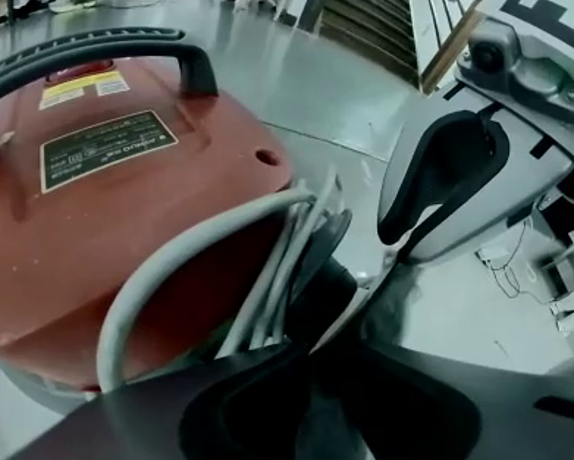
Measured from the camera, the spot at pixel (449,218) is 10 cm away.
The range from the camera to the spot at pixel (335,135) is 47 cm.
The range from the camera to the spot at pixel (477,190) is 9 cm.
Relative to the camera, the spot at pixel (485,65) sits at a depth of 8 cm.
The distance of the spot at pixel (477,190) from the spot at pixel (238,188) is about 12 cm.
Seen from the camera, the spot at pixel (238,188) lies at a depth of 9 cm.
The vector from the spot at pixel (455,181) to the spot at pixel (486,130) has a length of 5 cm.
